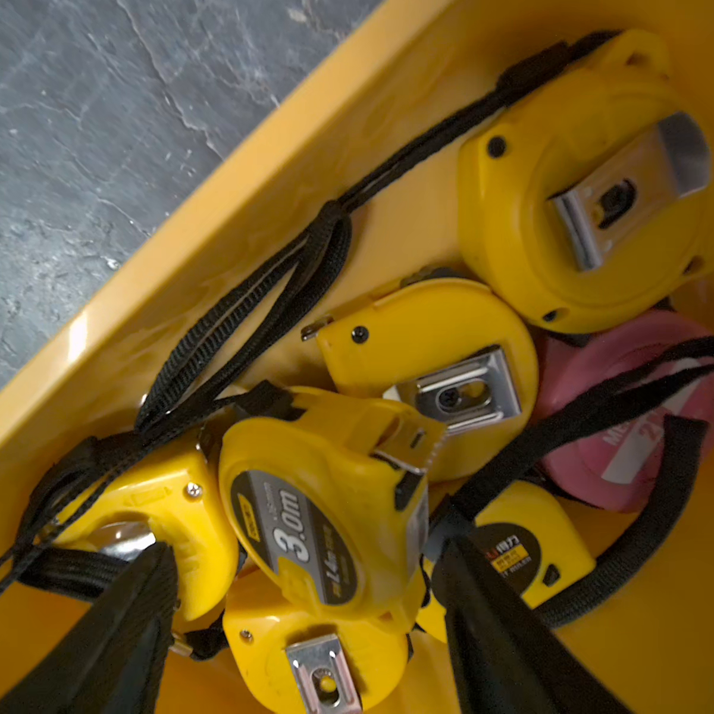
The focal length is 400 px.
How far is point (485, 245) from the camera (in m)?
0.102
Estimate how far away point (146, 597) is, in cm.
8.0
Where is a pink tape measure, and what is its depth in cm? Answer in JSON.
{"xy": [605, 469], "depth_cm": 11.9}
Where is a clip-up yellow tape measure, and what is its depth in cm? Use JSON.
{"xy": [323, 469], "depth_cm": 8.9}
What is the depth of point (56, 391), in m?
0.066
